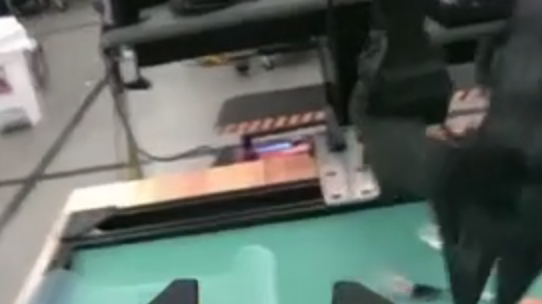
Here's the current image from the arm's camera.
For this image, is the camera closer to point x=127, y=289 or not, when compared with point x=77, y=11? Write 1 for yes and 0 for no.
1

Compute the norm of the vector from point x=313, y=155 to point x=65, y=65.
14 ft

How far is point x=7, y=79 from where the picture was taken?
12 ft

Figure out whether point x=269, y=295 or point x=65, y=65 is nearer the camera.
point x=269, y=295

Who is nearer to the camera, point x=313, y=155 or point x=9, y=289?
point x=313, y=155

